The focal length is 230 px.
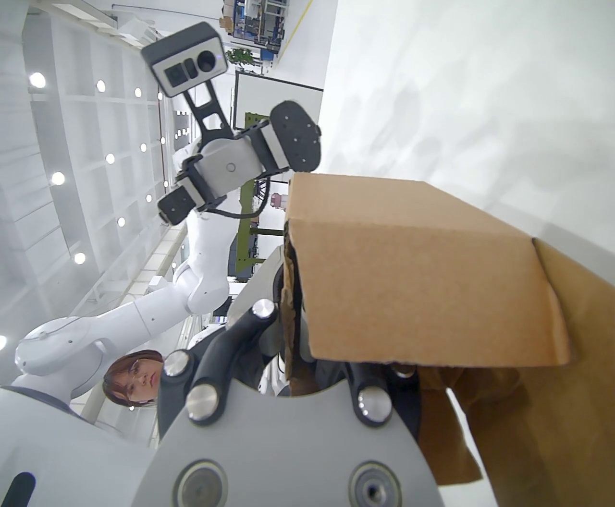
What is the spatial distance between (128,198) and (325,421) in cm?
653.3

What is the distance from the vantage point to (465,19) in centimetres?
16.2

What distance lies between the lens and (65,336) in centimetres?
36.2

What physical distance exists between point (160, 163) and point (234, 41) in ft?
11.894

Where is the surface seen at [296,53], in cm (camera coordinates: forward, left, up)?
(304.6, 7.9, 257.4)

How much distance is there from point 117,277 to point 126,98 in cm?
388.8

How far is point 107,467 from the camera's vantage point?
0.252 meters

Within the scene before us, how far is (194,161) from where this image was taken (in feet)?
0.678

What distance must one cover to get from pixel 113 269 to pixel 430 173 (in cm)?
623.5

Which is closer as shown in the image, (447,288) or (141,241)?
(447,288)

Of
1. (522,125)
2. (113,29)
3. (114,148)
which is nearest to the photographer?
(522,125)

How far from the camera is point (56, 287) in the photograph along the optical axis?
3565 millimetres

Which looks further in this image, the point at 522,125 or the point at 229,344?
the point at 522,125

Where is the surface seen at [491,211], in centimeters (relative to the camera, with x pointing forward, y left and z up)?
(15.0, -13.0, 1.9)

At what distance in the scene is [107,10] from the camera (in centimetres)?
332.0

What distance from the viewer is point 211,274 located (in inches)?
17.73

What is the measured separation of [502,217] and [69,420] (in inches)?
21.02

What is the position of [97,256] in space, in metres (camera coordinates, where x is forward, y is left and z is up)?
(4.352, 4.098, -0.323)

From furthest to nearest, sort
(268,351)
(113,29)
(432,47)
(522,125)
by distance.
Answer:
(113,29) → (432,47) → (522,125) → (268,351)

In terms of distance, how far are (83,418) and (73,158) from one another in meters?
5.205

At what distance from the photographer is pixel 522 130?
0.130 meters

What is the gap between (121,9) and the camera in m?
3.560

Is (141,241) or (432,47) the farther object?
(141,241)
